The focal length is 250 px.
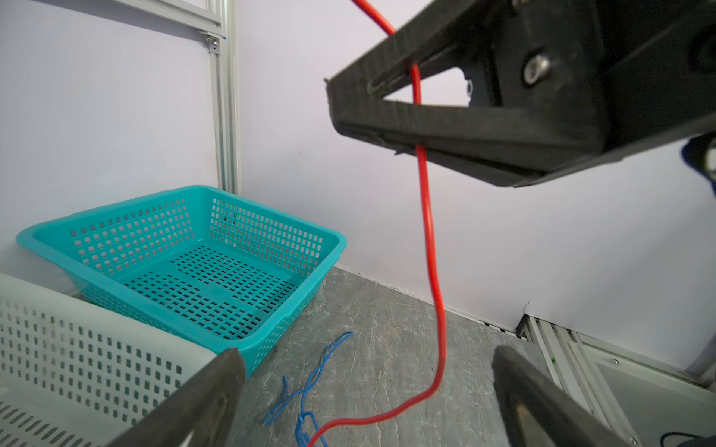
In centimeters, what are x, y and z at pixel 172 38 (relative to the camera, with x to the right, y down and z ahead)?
(-33.1, -29.5, 43.8)

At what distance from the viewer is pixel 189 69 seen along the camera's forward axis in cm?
47.7

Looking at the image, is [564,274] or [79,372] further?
[564,274]

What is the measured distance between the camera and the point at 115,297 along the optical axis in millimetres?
253

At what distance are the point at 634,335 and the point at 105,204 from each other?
0.956 m

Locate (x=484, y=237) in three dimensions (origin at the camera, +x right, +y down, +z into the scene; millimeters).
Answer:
(238, 32, 491)

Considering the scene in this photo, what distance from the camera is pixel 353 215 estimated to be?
22.11 inches

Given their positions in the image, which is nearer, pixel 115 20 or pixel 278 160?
pixel 115 20

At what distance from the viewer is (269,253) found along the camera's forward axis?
488 millimetres

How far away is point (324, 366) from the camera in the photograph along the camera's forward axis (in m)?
0.341

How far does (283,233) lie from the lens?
473 millimetres

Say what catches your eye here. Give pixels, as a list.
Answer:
- raised red cable (427,216)

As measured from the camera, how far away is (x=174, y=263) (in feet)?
1.489

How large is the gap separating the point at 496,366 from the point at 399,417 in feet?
0.887

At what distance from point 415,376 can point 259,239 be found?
35.2cm

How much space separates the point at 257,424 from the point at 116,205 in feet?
1.237

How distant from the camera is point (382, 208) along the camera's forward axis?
0.534 metres
